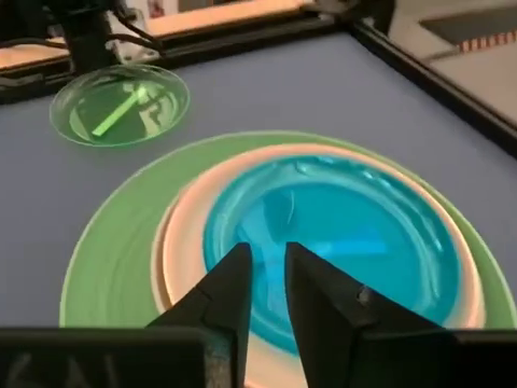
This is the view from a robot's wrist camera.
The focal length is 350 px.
Along the gripper's forward direction, how far do the fingertips have left to the glossy translucent blue plate located at (344,243)? 4.3 inches
I need to center on the glossy translucent blue plate located at (344,243). Shift left or right? Right
